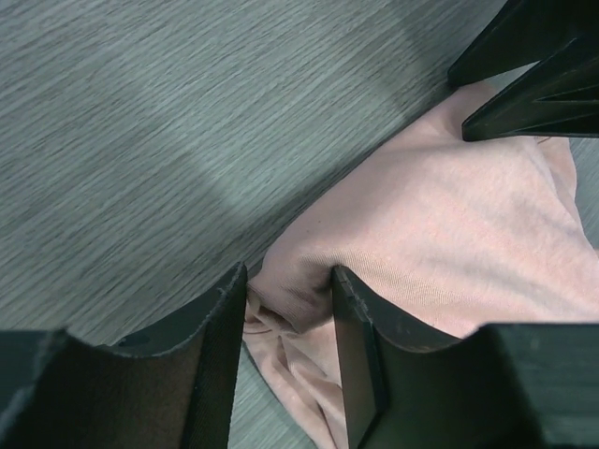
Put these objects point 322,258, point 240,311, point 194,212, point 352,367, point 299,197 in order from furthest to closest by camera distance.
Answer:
point 299,197 > point 194,212 > point 322,258 > point 240,311 > point 352,367

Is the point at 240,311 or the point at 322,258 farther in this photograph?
the point at 322,258

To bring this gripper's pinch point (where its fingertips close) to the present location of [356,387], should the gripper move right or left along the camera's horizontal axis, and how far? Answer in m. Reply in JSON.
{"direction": "right", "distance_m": 0.017}

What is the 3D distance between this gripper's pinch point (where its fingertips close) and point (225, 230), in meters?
0.045

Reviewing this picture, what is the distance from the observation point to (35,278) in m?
0.147

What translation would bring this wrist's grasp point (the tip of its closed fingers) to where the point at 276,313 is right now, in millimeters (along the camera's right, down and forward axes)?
(-7, 18, 5)

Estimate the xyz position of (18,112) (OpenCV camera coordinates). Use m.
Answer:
(-0.111, -0.045, 0.143)

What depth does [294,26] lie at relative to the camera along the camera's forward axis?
0.186 m

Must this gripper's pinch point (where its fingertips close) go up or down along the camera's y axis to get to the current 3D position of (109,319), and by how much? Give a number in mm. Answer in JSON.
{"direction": "down", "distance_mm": 22}

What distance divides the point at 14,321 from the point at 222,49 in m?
0.147

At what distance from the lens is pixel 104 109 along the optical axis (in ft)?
0.506

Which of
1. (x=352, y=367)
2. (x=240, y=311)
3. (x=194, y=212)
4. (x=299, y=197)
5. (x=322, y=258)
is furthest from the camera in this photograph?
(x=299, y=197)

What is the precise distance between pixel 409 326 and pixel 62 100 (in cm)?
15.7

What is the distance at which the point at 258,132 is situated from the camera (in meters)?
0.181

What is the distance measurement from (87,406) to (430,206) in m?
0.160

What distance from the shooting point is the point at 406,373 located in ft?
0.178

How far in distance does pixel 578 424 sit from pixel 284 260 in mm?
119

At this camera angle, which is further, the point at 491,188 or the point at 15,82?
the point at 491,188

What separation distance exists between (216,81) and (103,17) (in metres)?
0.052

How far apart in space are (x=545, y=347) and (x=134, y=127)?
0.166 meters

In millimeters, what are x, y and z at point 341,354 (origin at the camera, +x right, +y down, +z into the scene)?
(13, 41, 118)

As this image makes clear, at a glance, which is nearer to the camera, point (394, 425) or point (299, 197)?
point (394, 425)

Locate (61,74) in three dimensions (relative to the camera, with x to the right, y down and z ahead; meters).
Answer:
(-0.097, -0.062, 0.148)

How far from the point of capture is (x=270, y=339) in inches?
6.63

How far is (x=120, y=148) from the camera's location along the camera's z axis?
0.157 meters

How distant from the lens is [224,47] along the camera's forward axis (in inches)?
6.79

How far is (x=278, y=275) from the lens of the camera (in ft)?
0.475
